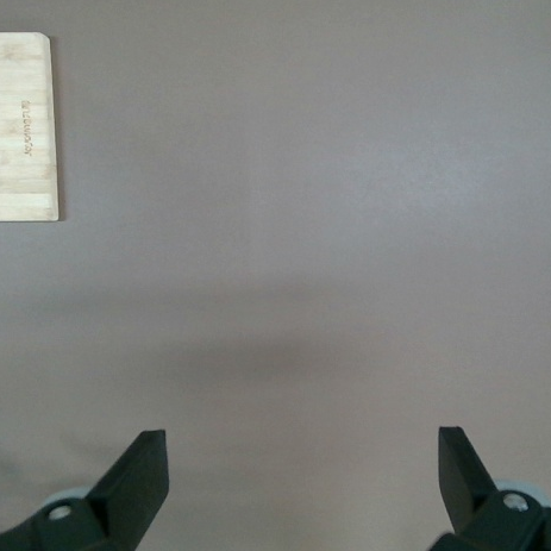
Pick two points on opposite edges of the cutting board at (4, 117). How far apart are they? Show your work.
Physical size ~ 23.7 cm
Edges: (4, 33), (4, 220)
Apparent size = 220 - 33 = 187 px
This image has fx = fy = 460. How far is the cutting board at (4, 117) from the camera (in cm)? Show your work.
Depth = focal length * physical size / apparent size = 460 * 23.7 / 187 = 58.3 cm
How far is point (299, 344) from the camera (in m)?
0.623
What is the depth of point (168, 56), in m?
0.589
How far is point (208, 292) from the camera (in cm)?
61.9
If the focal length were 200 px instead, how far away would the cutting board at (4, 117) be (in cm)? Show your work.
Depth = focal length * physical size / apparent size = 200 * 23.7 / 187 = 25.3 cm
